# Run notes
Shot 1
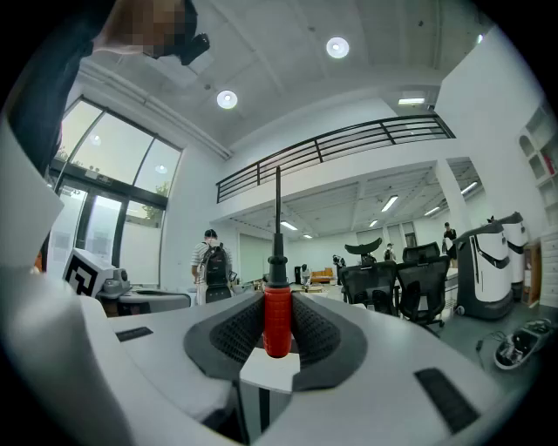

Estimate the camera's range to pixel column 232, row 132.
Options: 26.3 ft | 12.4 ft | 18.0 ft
12.4 ft
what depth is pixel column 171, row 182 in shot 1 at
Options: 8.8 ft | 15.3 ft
8.8 ft
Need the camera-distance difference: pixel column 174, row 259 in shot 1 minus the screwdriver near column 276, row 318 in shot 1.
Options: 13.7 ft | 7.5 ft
7.5 ft
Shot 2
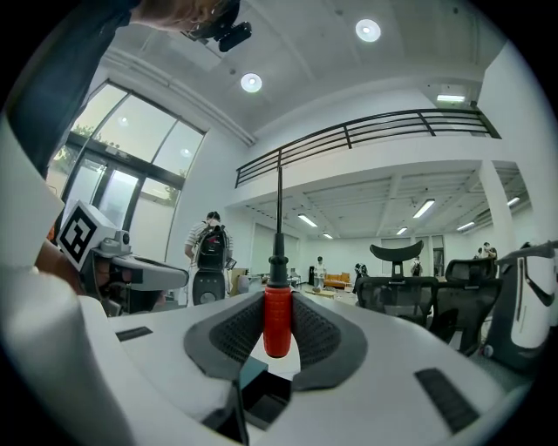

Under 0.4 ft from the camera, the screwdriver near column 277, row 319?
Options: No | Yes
Yes
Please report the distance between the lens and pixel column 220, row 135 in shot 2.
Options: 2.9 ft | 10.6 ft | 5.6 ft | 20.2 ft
10.6 ft
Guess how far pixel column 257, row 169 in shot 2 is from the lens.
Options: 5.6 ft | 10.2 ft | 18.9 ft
10.2 ft
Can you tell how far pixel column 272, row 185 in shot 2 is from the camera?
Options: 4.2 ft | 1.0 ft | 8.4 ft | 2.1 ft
8.4 ft
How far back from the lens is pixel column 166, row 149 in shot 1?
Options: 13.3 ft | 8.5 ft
8.5 ft
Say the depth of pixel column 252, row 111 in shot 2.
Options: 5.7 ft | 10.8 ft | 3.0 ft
10.8 ft
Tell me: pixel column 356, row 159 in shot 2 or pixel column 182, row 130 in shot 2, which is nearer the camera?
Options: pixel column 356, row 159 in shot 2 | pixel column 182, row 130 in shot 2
pixel column 356, row 159 in shot 2
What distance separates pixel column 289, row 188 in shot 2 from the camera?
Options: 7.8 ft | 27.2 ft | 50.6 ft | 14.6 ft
7.8 ft
